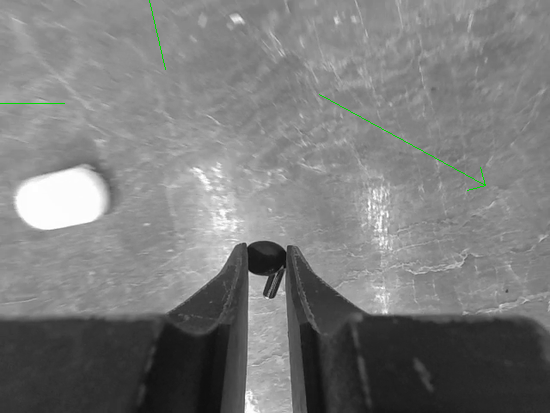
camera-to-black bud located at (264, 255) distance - 0.143 m.
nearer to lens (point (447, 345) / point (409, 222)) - Point (447, 345).
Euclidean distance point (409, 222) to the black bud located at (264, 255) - 0.124 m.
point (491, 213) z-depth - 0.215 m.
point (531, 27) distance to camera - 0.195 m.
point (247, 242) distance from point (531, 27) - 0.219 m.
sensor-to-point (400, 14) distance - 0.203 m.
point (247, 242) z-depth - 0.242 m.
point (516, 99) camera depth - 0.202 m.
